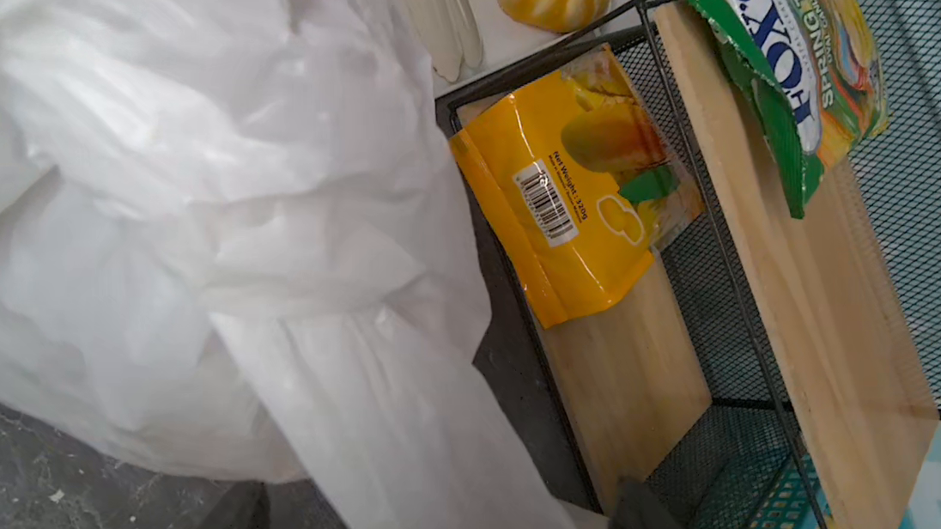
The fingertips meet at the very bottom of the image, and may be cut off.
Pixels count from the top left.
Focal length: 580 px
Camera view: the yellow packet left or right of the gripper? -> Right.
Camera view: the plastic bag located at 36,141 left or right of the gripper? -> Left.
